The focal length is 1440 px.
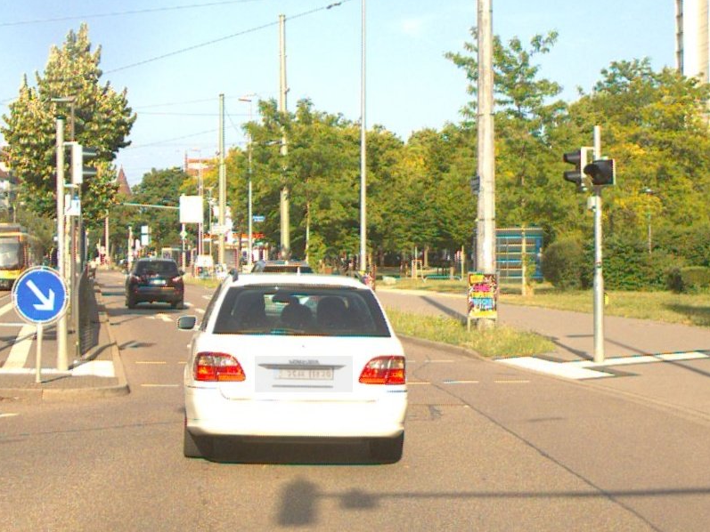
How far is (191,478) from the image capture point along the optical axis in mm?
10254

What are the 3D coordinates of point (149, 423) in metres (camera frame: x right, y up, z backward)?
(-1.95, -1.43, -13.60)

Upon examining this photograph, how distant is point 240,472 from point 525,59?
3828 centimetres

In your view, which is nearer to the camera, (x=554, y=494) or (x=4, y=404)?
(x=554, y=494)

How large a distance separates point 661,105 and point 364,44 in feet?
140

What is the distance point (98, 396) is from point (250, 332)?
258 inches

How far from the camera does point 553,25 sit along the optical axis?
48377mm

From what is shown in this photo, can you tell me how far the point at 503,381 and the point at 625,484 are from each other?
8455 millimetres

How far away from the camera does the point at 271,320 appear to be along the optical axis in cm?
1051

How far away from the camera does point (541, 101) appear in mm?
47063

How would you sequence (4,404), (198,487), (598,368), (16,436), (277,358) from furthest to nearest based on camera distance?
1. (598,368)
2. (4,404)
3. (16,436)
4. (277,358)
5. (198,487)

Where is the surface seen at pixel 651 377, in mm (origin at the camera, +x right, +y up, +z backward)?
(3802, -1368, -18556)

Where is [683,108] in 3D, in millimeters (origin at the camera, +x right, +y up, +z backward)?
(18011, 8204, -79349)

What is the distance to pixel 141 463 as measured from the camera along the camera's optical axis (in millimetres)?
10898

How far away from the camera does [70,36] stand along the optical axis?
112 feet

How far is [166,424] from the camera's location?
1364 centimetres

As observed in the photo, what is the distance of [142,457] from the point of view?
11225mm

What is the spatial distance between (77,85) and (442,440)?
22.6 m

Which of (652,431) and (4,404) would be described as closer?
(652,431)

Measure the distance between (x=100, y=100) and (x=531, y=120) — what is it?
1726cm

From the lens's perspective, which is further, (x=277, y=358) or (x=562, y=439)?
(x=562, y=439)

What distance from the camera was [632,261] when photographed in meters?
56.0

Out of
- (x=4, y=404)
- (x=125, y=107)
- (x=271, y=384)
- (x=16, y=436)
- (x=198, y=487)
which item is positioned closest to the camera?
(x=198, y=487)
